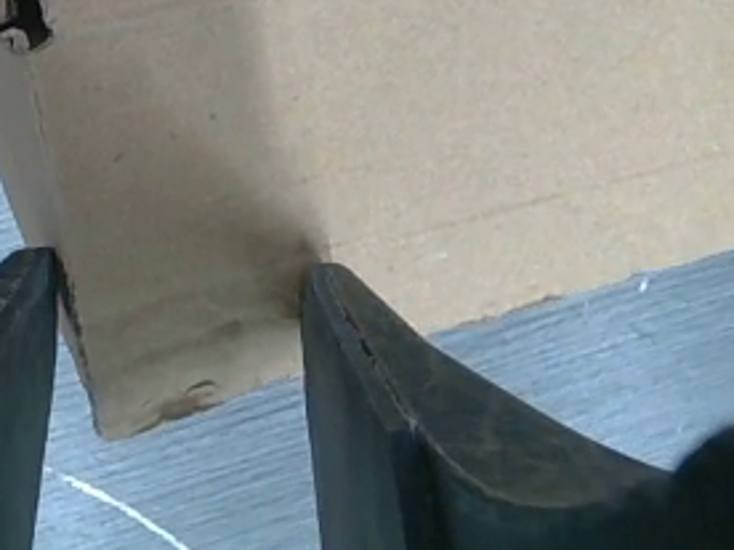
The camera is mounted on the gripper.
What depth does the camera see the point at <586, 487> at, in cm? 7.3 centimetres
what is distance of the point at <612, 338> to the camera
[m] 0.314 metres
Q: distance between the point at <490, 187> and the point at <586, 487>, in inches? 3.5 inches
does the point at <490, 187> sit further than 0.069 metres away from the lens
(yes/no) Yes
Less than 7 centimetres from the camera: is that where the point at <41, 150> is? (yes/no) No
